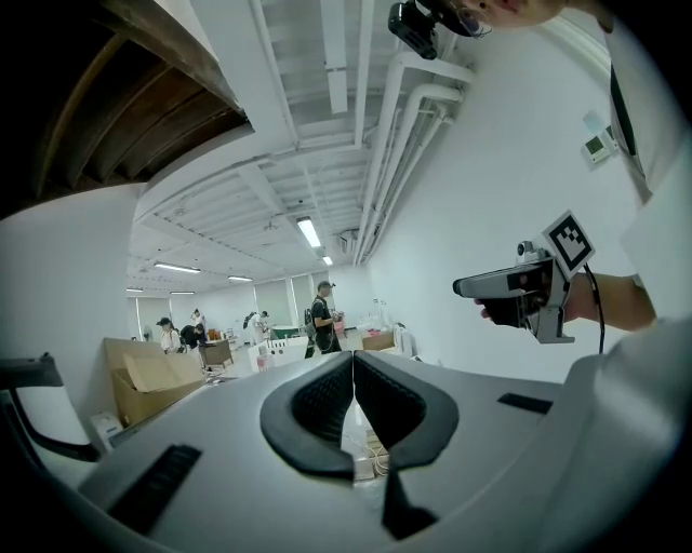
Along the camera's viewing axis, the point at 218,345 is 3.43 m out.
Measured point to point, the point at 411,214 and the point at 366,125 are 1.25 m apart.
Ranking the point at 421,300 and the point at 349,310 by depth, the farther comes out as the point at 349,310.
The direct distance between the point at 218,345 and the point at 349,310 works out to 3.82 m.
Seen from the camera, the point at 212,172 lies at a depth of 0.98 m.
